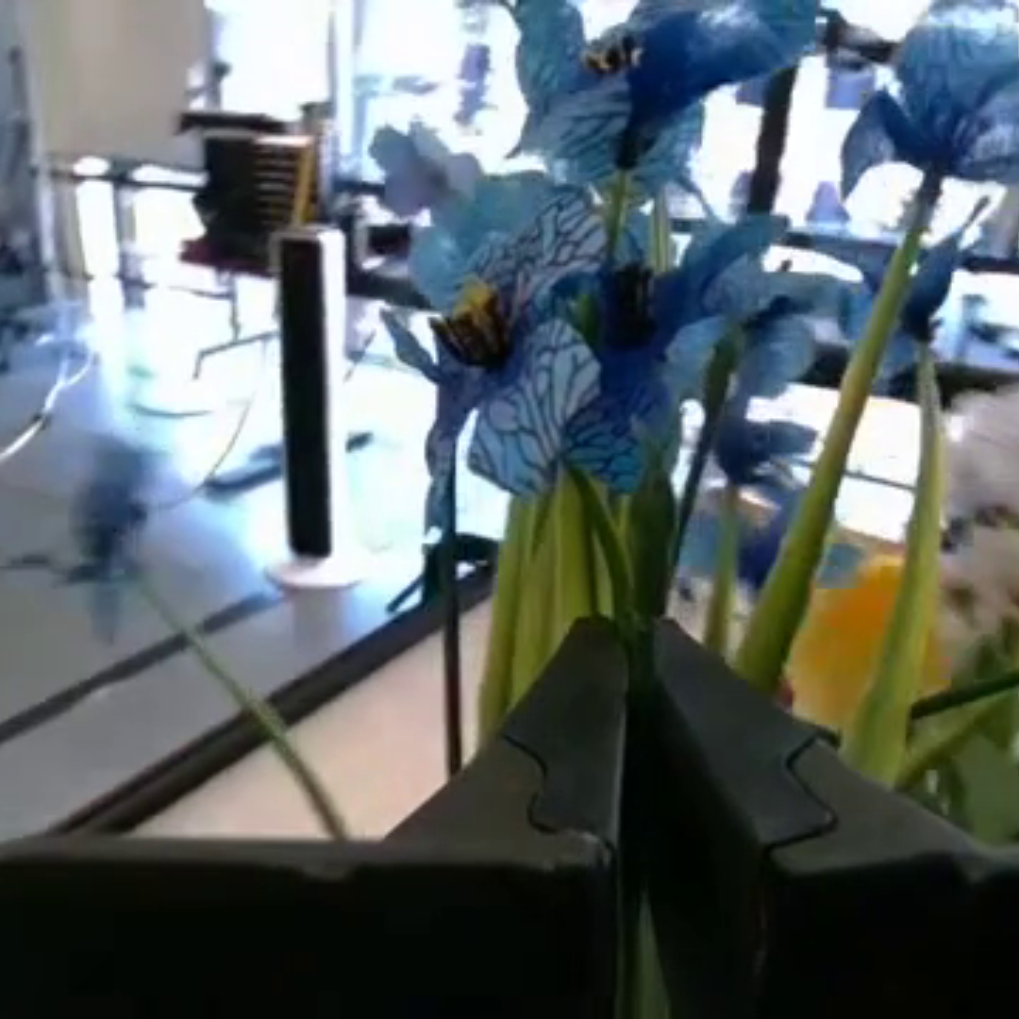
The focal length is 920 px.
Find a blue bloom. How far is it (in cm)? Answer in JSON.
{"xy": [510, 369], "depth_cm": 11.1}
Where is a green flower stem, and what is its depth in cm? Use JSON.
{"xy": [278, 726], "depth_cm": 58.3}
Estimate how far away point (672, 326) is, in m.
0.115
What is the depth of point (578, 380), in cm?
10.9
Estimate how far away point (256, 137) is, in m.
2.265
